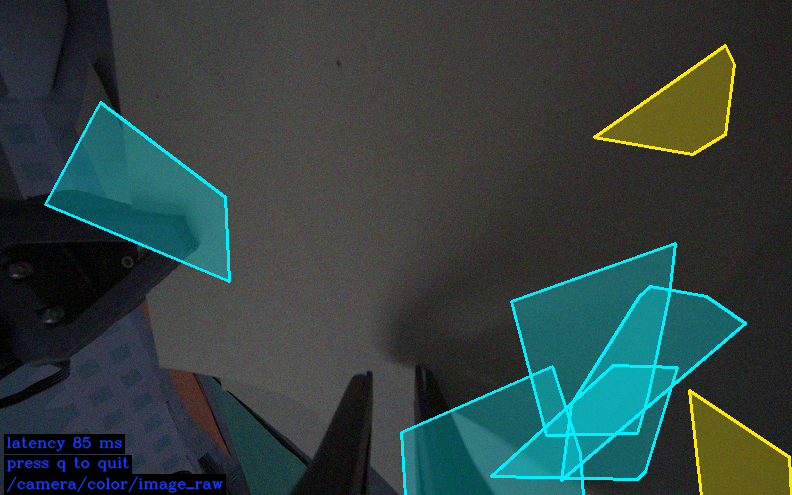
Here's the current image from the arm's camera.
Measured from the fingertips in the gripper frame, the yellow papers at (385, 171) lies 0.2 centimetres to the left, 6.9 centimetres up and 1.4 centimetres forward.
